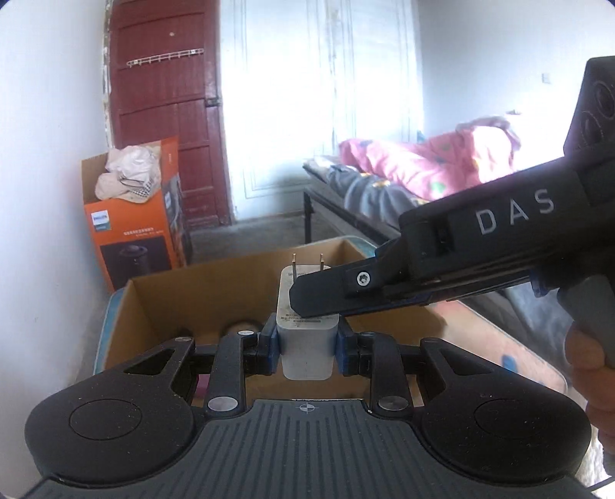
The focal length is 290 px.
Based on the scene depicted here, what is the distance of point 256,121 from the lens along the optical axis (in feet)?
6.007

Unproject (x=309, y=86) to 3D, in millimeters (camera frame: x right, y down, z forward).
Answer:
(9, -1200, 1830)

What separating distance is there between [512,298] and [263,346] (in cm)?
45.5

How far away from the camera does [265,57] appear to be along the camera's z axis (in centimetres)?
164.0

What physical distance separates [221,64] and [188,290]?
6.013ft

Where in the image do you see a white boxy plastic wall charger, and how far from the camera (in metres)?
[308, 346], 0.117 metres

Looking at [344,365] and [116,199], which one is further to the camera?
[116,199]

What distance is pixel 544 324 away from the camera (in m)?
0.326

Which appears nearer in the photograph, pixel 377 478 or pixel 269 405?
pixel 377 478

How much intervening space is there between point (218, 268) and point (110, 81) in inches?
76.13

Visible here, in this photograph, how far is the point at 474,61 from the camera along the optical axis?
158.5 centimetres

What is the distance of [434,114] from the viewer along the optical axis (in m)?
2.186

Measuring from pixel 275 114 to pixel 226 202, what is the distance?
71.5 centimetres

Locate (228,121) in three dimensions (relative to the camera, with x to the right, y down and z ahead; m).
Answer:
(-0.540, -0.894, 1.759)

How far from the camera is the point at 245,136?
1848 millimetres

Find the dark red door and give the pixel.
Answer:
(162, 96)

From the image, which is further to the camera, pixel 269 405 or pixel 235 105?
pixel 235 105

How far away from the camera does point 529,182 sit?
0.049 m

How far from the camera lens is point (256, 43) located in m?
1.572
